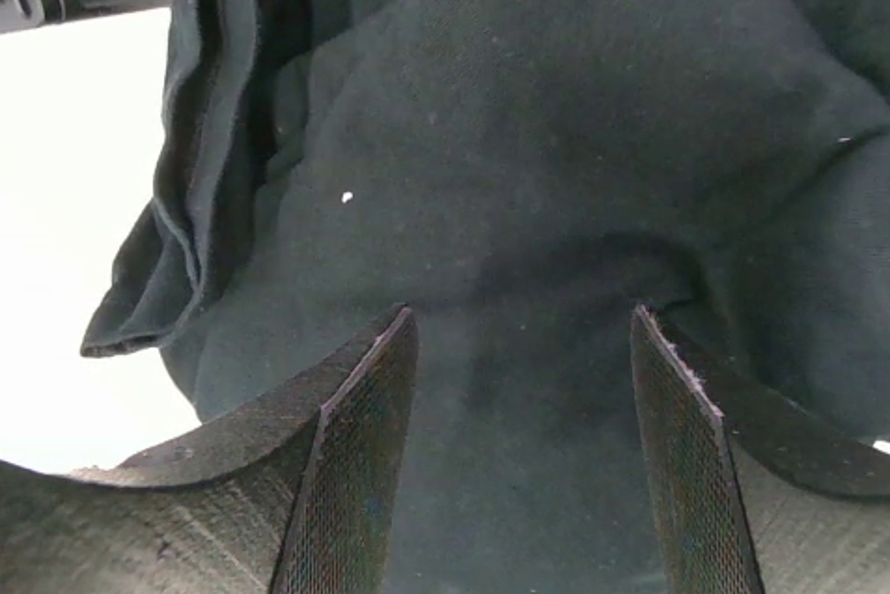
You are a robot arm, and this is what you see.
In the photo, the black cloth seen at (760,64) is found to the right of the gripper.
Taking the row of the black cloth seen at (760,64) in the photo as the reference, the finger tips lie below it.
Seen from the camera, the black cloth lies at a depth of 14.4 centimeters.
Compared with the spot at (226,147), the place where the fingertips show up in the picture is lower.
